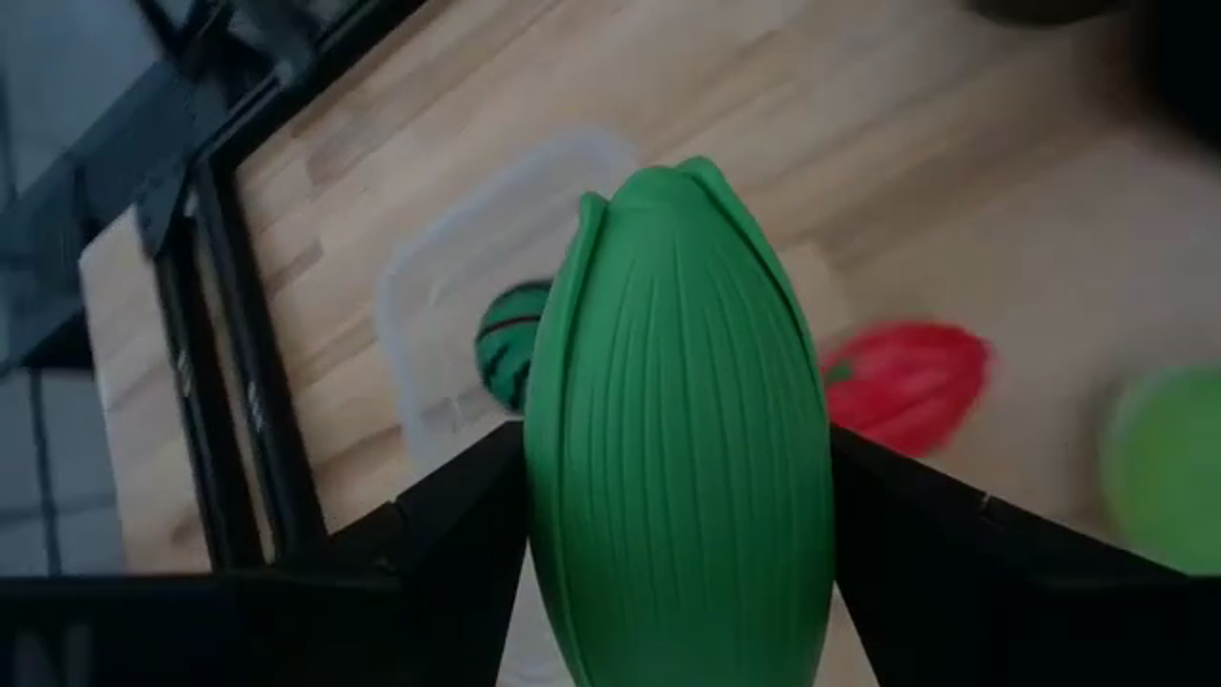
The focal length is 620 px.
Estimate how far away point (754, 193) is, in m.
0.275
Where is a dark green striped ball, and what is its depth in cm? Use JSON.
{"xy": [516, 312], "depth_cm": 28.8}
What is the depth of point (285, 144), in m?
0.409
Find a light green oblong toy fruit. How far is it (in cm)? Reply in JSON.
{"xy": [680, 451], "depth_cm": 8.4}
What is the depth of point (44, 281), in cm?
85.3
